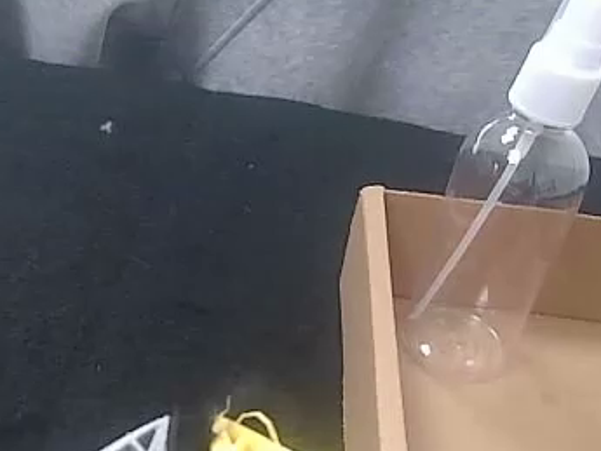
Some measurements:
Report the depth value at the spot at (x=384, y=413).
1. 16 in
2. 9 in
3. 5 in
2. 9 in
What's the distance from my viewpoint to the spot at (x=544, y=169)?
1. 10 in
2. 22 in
1. 10 in
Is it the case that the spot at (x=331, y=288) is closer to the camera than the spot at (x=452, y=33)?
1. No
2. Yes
2. Yes
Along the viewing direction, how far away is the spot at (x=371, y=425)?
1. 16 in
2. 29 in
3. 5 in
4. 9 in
4. 9 in
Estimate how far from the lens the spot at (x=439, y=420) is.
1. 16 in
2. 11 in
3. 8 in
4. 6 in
2. 11 in
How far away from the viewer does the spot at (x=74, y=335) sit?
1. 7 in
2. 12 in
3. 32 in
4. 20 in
2. 12 in
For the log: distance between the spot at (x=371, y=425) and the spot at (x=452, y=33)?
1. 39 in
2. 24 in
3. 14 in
3. 14 in
